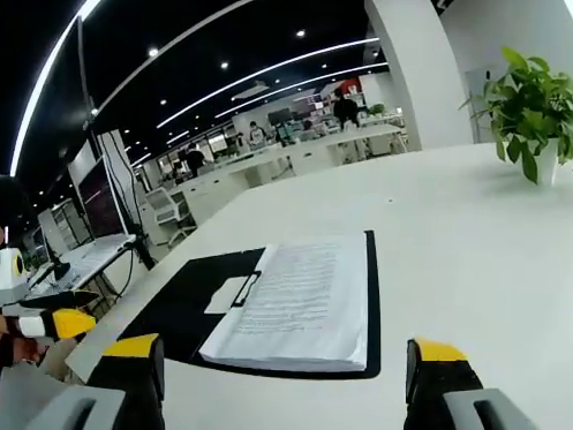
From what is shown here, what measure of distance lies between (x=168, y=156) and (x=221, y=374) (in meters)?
6.19

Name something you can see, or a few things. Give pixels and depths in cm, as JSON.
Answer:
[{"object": "pages", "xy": [300, 302], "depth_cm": 32.5}]

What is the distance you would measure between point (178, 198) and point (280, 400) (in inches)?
138.64

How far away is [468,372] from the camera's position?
0.256ft

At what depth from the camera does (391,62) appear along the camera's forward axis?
2391 mm

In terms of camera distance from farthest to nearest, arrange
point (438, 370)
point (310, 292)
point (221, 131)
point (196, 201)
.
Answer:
point (221, 131), point (196, 201), point (310, 292), point (438, 370)

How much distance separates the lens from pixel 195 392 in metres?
0.23

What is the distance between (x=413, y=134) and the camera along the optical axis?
8.474 feet

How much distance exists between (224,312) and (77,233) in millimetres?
6069

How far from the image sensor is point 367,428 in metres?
0.14

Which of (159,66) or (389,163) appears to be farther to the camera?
(159,66)

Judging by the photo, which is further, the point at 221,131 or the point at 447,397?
the point at 221,131

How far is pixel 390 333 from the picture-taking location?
0.777ft

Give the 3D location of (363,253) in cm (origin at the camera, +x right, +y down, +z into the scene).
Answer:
(13.2, 6.3, 39.7)

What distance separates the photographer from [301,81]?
5955 mm

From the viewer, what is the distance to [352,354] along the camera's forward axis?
0.700 ft

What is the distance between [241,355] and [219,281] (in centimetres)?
24.0

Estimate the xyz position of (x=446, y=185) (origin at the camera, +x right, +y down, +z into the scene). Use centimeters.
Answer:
(44.2, -9.3, 56.6)
